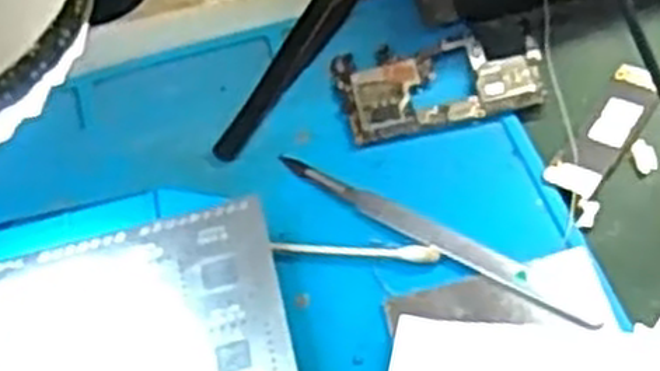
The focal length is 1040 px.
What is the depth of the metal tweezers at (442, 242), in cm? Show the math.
Edges: (279, 157), (602, 323)
True size parallel to the image plane ≈ 12.1 cm
Size in the image = √((602 - 279)² + (323 - 157)²) = 363 px
Depth = focal length × true size / size in the image = 1040 × 12.1 / 363 = 34.7 cm
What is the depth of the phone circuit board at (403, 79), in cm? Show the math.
Edges: (339, 100), (542, 66)
True size parallel to the image plane ≈ 7.7 cm
Size in the image = √((542 - 339)² + (100 - 66)²) = 206 px
Depth = focal length × true size / size in the image = 1040 × 7.7 / 206 = 38.9 cm
